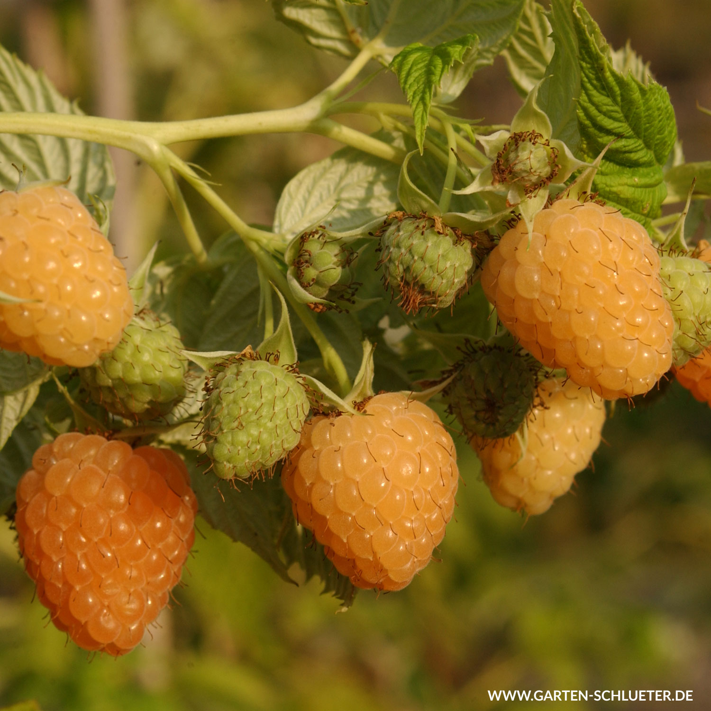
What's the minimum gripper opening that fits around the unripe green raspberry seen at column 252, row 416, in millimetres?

Close to 13 mm.

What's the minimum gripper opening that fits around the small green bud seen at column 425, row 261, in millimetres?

Close to 11 mm.

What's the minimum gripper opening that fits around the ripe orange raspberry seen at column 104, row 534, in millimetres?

Close to 20 mm.

